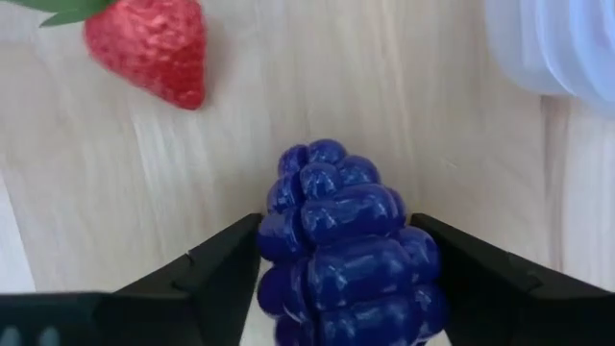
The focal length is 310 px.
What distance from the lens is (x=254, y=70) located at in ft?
0.336

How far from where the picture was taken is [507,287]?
0.200 ft

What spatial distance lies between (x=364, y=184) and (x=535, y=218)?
0.075 metres

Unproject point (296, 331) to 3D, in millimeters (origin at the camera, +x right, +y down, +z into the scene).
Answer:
(-3, 38, 76)

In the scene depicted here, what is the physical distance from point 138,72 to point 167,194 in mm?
43

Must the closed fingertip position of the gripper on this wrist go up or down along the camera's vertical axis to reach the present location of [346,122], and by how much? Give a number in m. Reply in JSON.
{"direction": "up", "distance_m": 0.037}

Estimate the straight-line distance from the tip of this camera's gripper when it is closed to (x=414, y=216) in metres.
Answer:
0.026

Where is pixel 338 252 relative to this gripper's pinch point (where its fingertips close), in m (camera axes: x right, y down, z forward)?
(-0.004, -0.002, -0.039)

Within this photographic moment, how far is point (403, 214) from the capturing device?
80 mm

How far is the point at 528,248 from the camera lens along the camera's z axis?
11.4cm

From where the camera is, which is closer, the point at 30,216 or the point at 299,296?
the point at 299,296

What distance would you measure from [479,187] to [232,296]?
0.296ft

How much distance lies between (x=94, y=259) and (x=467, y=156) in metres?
0.137

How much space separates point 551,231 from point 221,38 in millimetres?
135

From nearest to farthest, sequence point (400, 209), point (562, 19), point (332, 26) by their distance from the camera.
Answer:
point (562, 19) < point (400, 209) < point (332, 26)

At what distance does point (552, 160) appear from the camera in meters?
0.110

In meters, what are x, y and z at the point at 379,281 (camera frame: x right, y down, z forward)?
(0.015, 0.023, 0.068)

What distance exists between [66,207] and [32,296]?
8.9 cm

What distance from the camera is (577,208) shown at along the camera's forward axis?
0.112 m

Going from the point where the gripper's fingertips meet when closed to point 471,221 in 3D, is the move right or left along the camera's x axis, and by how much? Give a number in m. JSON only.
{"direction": "right", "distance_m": 0.048}

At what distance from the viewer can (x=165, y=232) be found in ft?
0.356

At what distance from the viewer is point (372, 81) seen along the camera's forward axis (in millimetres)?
104

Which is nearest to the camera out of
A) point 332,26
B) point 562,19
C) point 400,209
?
point 562,19

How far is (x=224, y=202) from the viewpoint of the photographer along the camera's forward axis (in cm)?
10.8

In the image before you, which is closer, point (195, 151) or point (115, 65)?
point (115, 65)

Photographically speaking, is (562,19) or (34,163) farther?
(34,163)

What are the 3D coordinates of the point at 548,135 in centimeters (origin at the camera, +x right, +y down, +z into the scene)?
(8.4, -1.4, 10.9)
